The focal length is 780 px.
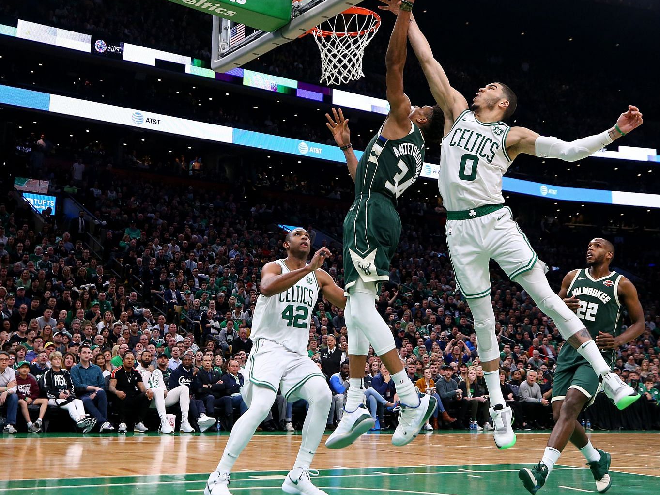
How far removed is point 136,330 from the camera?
49.9ft

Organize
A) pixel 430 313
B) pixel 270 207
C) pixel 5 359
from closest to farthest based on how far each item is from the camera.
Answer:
1. pixel 5 359
2. pixel 430 313
3. pixel 270 207

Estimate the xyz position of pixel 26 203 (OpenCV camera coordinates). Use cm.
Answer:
(-876, -127, 2249)

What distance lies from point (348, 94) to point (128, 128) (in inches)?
344

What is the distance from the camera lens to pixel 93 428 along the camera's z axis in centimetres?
1266

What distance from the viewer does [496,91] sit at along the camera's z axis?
6010 mm

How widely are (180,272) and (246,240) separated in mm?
5209

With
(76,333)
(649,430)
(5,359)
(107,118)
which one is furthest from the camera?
(107,118)

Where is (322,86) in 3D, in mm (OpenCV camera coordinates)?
(-282, -6267, 30132)

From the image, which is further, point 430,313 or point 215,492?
point 430,313

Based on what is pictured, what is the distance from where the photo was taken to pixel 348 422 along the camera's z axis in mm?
5718

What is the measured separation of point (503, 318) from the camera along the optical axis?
24517 millimetres

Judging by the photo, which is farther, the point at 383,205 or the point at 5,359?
the point at 5,359

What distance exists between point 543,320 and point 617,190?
14.3m

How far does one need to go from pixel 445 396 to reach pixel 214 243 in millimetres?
9958

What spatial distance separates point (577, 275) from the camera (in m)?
7.30

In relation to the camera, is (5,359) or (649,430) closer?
(5,359)

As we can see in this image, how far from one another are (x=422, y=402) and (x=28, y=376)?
8.38 m

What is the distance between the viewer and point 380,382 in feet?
51.3

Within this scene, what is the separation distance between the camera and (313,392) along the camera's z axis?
5.72 metres

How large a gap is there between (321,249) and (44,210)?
2050 centimetres

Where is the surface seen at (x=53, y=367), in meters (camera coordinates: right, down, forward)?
(-4.36, 1.90, 12.36)

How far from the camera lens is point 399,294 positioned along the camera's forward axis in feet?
79.2
